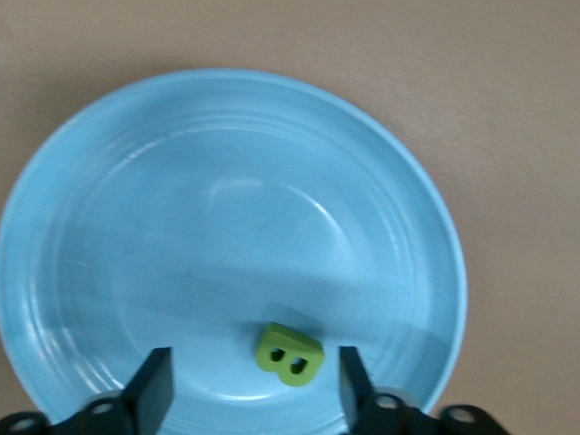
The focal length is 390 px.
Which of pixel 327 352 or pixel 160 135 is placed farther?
pixel 327 352

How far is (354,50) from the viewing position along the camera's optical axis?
0.16m

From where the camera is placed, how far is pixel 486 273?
183 mm

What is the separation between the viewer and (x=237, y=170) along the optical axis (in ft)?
0.54

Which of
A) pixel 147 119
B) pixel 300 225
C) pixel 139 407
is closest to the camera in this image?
pixel 139 407

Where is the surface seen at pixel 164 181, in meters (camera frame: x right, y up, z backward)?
(-0.055, 0.016, -0.167)

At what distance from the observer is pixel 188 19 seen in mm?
158

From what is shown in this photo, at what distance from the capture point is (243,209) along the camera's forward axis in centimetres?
17.0

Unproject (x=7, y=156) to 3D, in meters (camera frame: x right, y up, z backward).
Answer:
(-0.128, 0.028, -0.170)

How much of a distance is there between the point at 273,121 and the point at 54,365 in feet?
0.49

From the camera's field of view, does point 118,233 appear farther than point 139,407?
Yes

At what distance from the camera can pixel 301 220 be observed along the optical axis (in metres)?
0.17

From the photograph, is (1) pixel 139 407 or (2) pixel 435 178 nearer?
(1) pixel 139 407

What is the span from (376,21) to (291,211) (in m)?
0.09

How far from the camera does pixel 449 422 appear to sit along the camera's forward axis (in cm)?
10.1

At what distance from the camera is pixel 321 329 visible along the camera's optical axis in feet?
0.60

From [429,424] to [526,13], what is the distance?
0.524 ft

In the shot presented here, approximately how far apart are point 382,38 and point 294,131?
0.177ft

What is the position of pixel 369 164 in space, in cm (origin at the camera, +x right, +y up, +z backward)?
(3.2, 2.1, -15.6)

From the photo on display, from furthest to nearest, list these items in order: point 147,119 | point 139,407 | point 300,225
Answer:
point 300,225 > point 147,119 > point 139,407

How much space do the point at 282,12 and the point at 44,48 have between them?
102 millimetres

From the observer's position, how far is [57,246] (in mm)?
167
